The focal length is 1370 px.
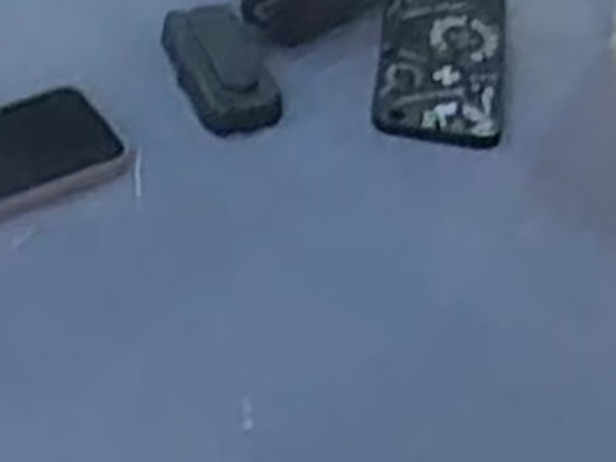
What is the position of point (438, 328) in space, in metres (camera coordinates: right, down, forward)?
(0.067, 0.050, 0.719)

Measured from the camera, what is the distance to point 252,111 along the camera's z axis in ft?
2.776

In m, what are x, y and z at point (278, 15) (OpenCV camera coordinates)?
(-0.020, -0.145, 0.918)

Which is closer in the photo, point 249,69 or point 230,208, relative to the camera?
point 230,208

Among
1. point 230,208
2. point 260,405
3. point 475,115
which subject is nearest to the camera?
point 260,405

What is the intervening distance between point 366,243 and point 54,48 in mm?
252

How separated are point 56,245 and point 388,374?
0.199 metres

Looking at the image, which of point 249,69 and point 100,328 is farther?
point 249,69

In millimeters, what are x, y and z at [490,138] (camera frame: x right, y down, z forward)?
(113, -57, 859)

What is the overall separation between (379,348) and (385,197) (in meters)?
0.117

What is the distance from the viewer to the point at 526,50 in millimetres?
948

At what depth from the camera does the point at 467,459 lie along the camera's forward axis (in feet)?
2.172

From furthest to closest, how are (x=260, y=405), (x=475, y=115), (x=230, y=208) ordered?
1. (x=475, y=115)
2. (x=230, y=208)
3. (x=260, y=405)

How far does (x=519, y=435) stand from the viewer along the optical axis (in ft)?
2.206

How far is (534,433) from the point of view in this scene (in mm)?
674

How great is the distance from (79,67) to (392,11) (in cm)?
22.2

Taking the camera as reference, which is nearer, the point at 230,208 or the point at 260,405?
the point at 260,405

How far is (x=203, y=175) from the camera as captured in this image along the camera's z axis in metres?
0.808

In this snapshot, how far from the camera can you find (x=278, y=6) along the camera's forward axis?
920 millimetres

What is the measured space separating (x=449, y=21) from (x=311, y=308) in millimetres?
296

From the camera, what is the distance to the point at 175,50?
88.5cm

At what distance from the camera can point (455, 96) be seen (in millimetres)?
876

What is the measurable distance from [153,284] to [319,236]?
97 mm
